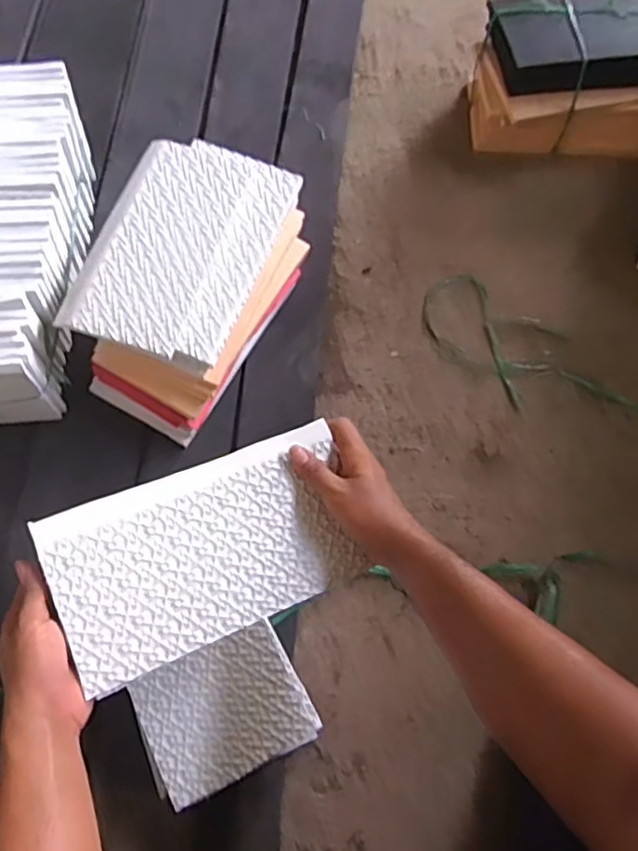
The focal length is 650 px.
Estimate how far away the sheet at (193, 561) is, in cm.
57.6
